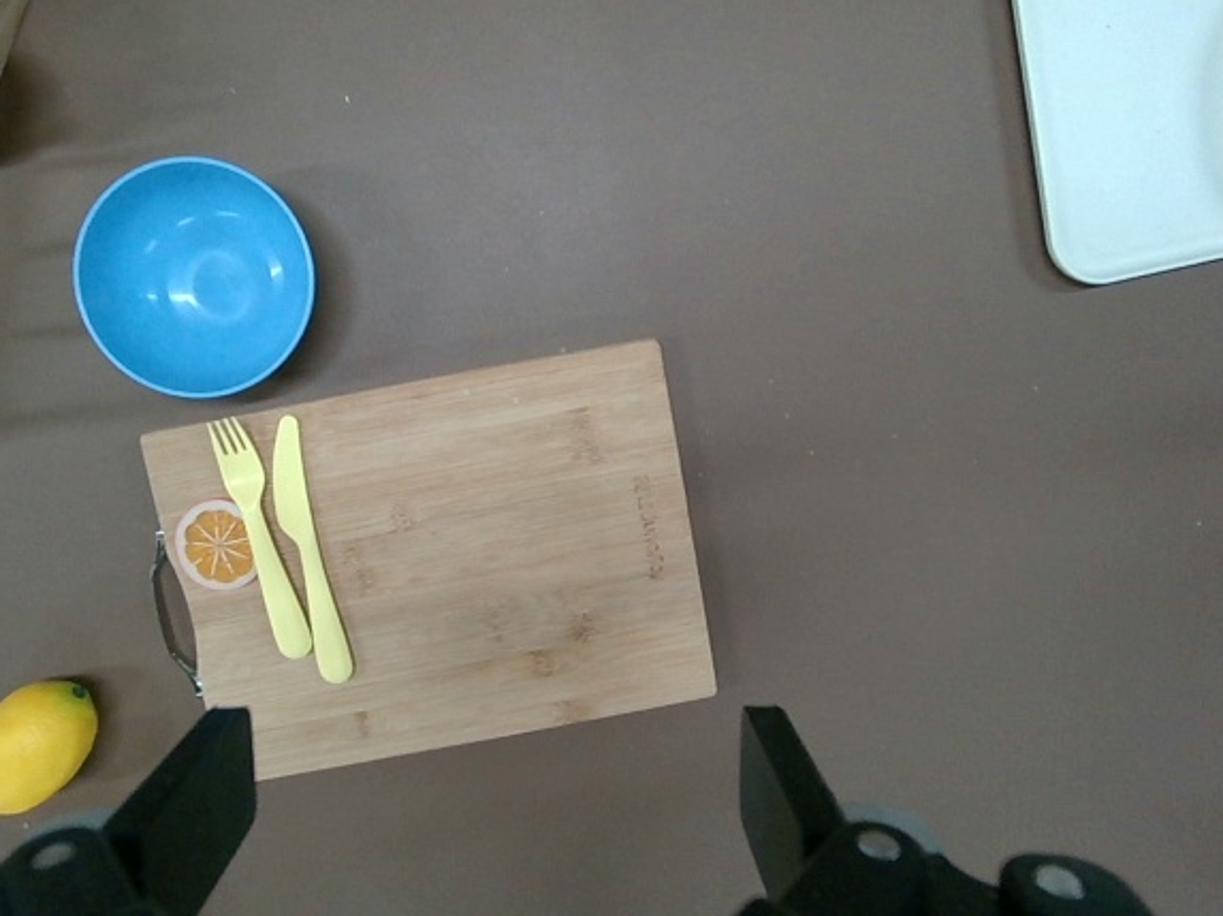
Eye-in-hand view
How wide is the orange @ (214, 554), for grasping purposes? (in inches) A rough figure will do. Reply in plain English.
The orange @ (214, 554) has a width of 2 in.
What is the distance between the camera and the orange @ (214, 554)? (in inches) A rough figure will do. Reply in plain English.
Relative to the camera, the orange @ (214, 554) sits at a depth of 20 in.
